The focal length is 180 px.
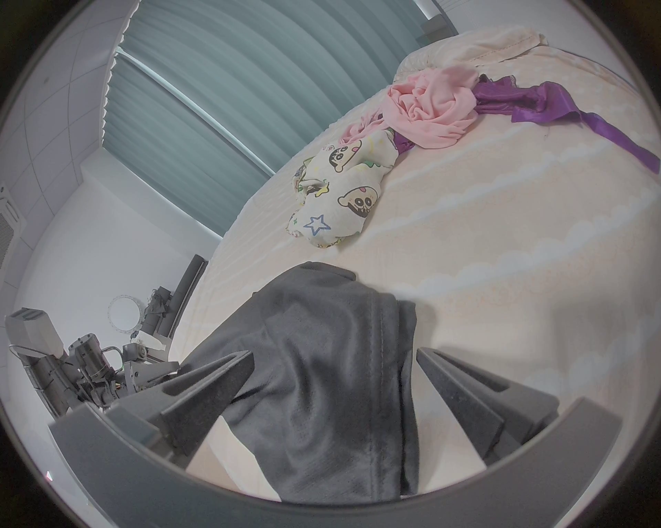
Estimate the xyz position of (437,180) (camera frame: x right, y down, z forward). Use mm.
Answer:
(116, -90, 164)

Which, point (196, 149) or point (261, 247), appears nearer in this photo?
point (261, 247)

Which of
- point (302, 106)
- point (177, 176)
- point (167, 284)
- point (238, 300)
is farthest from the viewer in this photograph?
point (167, 284)

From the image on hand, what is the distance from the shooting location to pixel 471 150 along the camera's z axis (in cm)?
14.8

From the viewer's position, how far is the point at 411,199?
178mm

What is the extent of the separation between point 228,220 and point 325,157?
2.493 m

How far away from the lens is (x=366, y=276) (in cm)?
16.6

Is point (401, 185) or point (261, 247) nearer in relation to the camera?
point (401, 185)

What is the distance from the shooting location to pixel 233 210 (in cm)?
207.6

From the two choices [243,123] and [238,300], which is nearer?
[238,300]

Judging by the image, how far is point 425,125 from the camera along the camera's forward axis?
17.7 centimetres

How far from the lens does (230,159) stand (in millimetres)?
1487

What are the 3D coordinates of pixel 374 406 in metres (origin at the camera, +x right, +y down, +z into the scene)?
(0.026, 0.081, 0.084)

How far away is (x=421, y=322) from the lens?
0.111 metres

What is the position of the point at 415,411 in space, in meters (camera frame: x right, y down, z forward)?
(0.052, 0.088, 0.082)

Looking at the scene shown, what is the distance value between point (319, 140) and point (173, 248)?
2485 mm

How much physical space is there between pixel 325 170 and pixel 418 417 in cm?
28.2

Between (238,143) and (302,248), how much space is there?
1.721m

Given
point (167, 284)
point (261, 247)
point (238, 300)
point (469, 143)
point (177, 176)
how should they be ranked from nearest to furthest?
1. point (469, 143)
2. point (238, 300)
3. point (261, 247)
4. point (177, 176)
5. point (167, 284)

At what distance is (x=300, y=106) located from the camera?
107.2cm

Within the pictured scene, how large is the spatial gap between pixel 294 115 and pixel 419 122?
143.0cm

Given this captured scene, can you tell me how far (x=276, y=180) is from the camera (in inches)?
38.09

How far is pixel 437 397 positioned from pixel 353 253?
150mm
